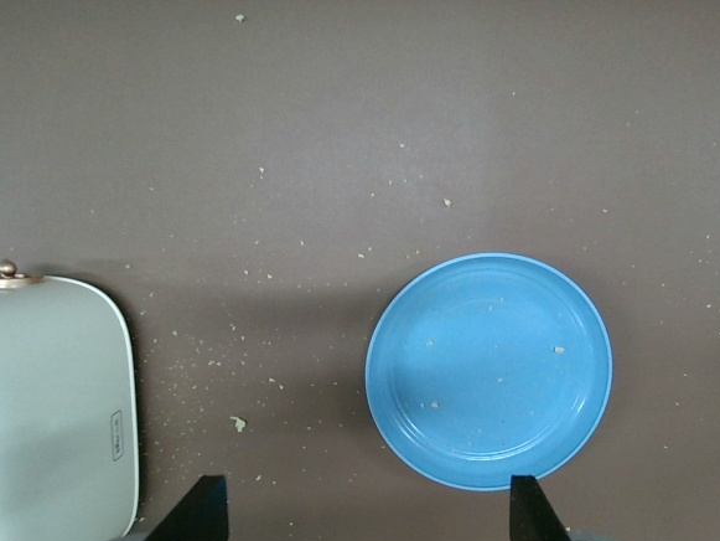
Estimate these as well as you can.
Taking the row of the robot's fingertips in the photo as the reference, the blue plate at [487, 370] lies above it.
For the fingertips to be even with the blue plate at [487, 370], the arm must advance 239 mm.
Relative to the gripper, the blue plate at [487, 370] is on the right.
